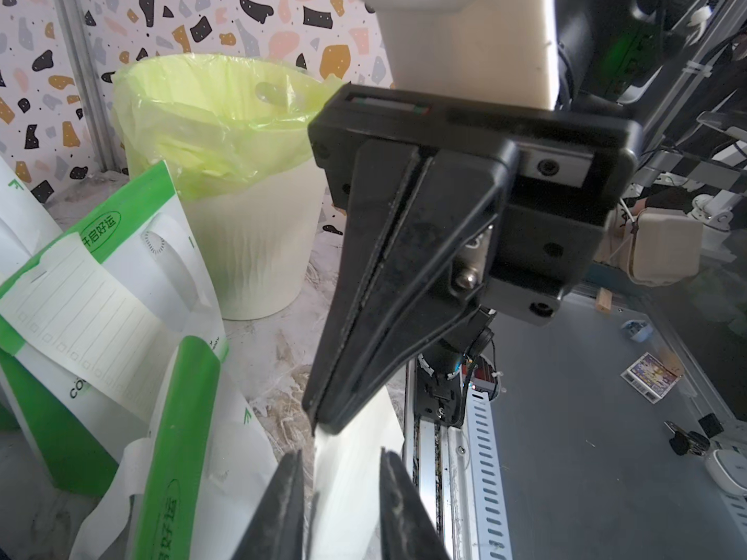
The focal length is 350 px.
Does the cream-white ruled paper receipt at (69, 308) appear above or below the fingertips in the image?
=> above
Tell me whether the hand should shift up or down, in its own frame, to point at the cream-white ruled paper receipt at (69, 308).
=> down
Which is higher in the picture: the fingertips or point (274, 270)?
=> point (274, 270)
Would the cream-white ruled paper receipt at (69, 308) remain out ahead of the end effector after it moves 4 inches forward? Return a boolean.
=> true
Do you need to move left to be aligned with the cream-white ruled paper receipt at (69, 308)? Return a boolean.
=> true
